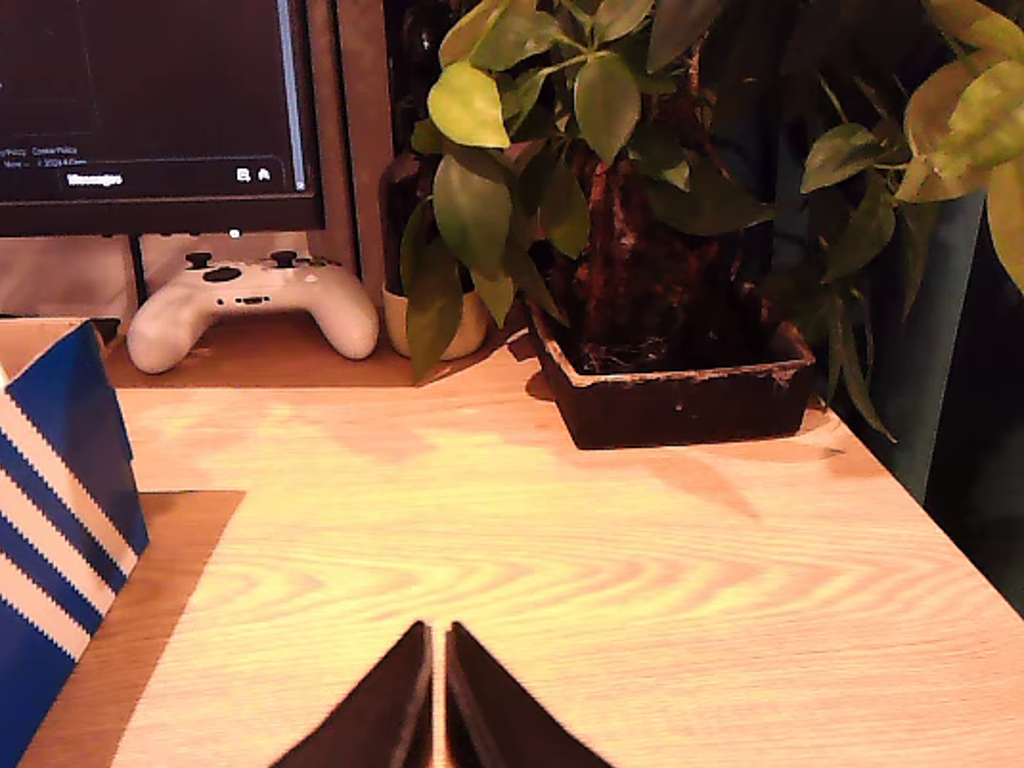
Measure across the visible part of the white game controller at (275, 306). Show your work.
Physical size ~ 14.7 cm
Opposite edges: (137, 315), (368, 300)
Size in pixels = sqrt((368 - 137)**2 + (315 - 300)**2) = 231 px
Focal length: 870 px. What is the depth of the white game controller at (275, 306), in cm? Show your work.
Distance = focal length * physical size / size in pixels = 870 * 14.7 / 231 = 55.4 cm
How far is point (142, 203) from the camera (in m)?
0.431
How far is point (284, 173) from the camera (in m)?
0.417
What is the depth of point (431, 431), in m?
0.474
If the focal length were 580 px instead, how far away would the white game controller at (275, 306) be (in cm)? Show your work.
Distance = focal length * physical size / size in pixels = 580 * 14.7 / 231 = 36.9 cm
